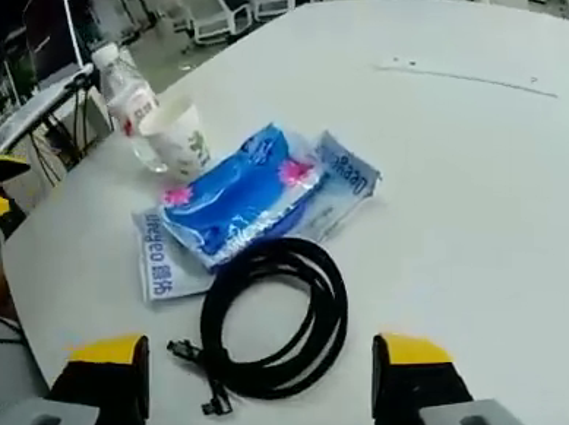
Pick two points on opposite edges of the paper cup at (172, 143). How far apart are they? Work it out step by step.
Physical span ≈ 5.5 cm
Opposite edges: (158, 155), (200, 123)
Apparent span = √((200 - 158)² + (155 - 123)²) = 53 px
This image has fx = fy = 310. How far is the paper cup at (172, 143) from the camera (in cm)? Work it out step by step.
Depth = focal length × physical span / apparent span = 310 × 5.5 / 53 = 32.2 cm
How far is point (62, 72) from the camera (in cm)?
51.8
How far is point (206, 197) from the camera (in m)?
0.250
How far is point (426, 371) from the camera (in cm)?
6.1
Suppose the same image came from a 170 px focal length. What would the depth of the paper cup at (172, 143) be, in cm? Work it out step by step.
Depth = focal length × physical span / apparent span = 170 × 5.5 / 53 = 17.6 cm
